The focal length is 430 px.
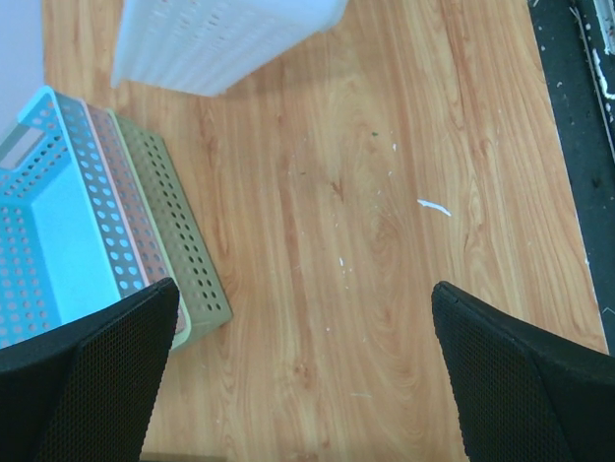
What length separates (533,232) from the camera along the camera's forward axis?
1.167ft

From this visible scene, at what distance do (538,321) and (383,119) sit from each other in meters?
0.232

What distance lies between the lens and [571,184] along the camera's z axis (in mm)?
349

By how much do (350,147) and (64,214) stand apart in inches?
14.86

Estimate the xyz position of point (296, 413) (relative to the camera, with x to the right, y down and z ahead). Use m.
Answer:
(-0.012, 0.192, 0.445)

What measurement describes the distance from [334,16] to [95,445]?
0.241 meters

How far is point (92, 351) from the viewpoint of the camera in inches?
3.59

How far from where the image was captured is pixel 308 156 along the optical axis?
0.463 m

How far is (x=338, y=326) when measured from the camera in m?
0.431

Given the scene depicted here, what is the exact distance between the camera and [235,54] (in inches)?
13.62

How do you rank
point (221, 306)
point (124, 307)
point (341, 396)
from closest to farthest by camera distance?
point (124, 307) → point (341, 396) → point (221, 306)

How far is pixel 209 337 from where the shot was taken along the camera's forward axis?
508 millimetres

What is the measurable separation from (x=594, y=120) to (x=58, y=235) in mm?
599

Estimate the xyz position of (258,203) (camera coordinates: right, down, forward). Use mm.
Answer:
(-57, -31, 488)

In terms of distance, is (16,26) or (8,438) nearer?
(8,438)

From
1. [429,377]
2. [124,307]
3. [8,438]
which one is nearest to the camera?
[8,438]

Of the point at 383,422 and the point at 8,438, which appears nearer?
the point at 8,438

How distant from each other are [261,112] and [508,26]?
0.265 meters

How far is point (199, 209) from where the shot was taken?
53.0cm

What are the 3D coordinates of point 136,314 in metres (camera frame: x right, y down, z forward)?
(-0.046, 0.023, 0.114)

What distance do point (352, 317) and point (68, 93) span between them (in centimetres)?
58.8

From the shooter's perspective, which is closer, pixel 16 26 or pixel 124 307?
pixel 124 307

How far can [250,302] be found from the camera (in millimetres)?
483
